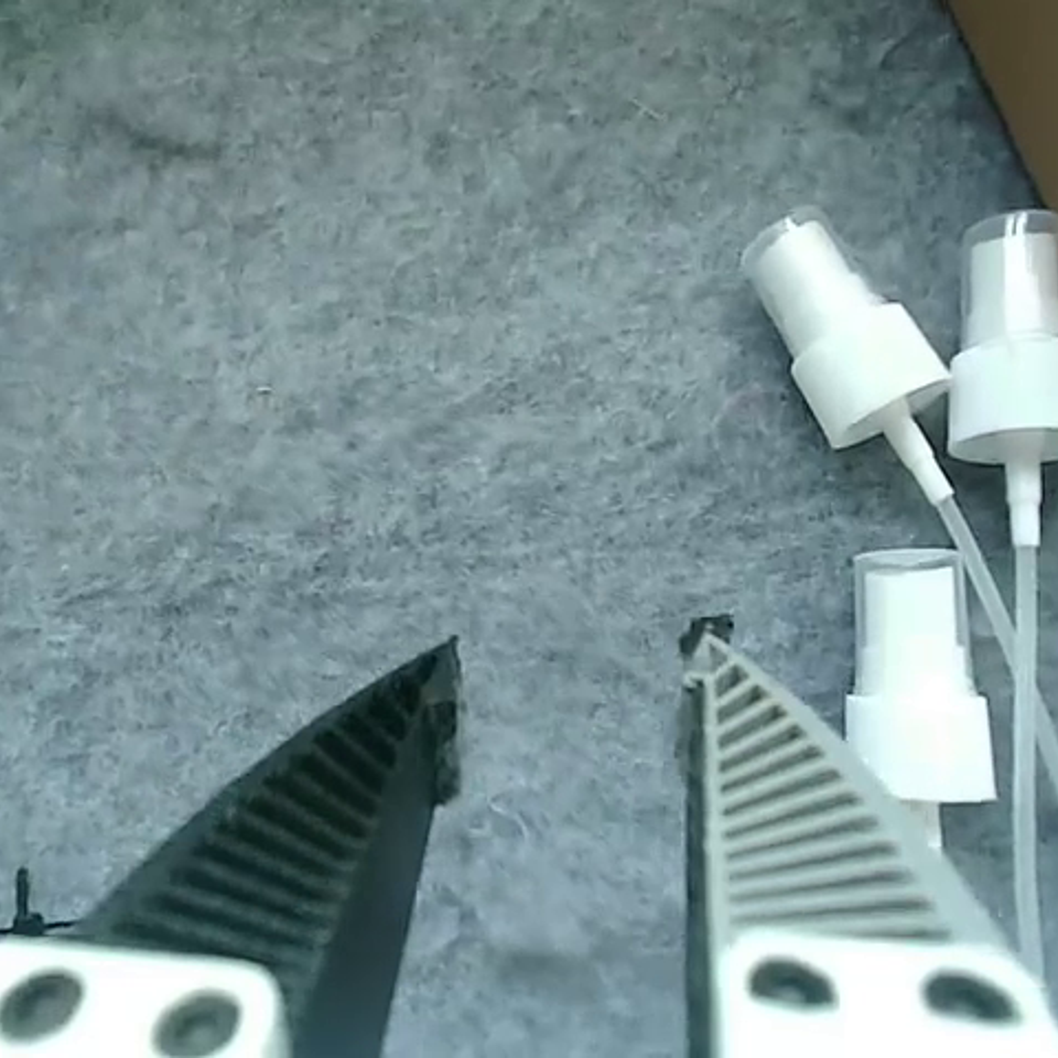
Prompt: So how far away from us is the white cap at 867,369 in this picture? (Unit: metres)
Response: 0.175 m

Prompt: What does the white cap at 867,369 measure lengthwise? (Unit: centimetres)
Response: 4.2 cm

